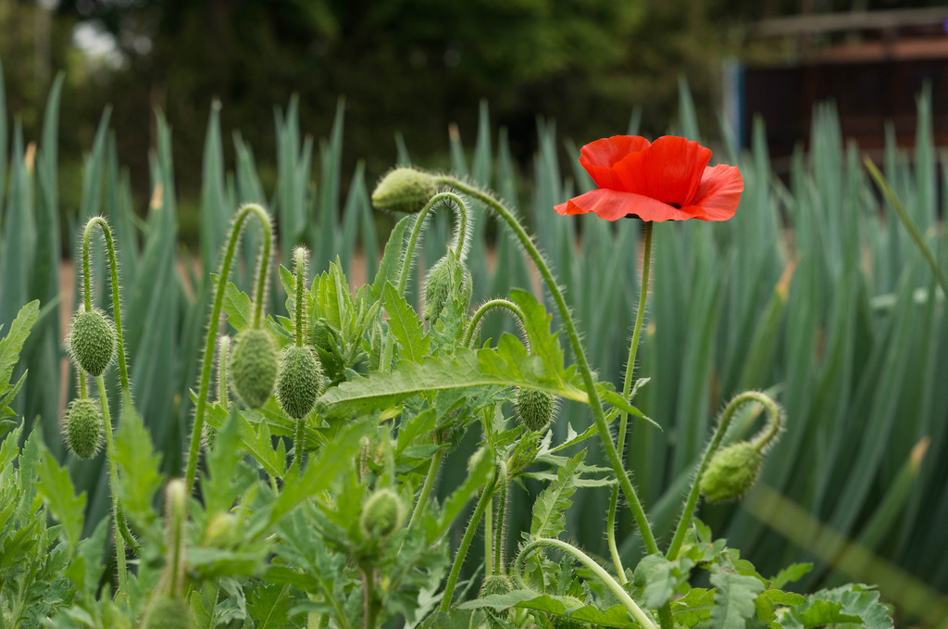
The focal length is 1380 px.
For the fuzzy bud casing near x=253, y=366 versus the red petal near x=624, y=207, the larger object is the red petal.
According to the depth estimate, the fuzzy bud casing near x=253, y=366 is 45 centimetres from the camera.
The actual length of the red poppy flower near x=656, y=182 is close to 8 centimetres.
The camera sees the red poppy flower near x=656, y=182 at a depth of 54 centimetres.
